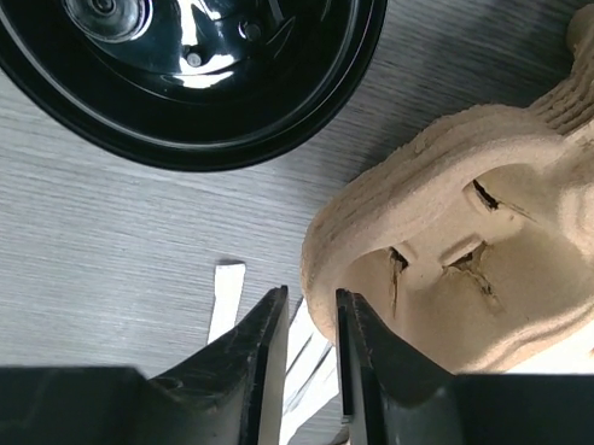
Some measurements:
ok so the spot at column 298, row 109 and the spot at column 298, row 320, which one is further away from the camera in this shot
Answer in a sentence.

The spot at column 298, row 320 is farther.

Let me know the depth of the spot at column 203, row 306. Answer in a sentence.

The spot at column 203, row 306 sits about 241 millimetres away.

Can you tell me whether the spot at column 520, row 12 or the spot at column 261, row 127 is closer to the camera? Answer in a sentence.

That's the spot at column 261, row 127.

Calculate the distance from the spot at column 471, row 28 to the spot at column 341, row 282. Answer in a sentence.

My estimate is 107 millimetres.

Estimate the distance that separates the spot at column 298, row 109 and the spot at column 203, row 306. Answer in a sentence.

That's roughly 148 millimetres.

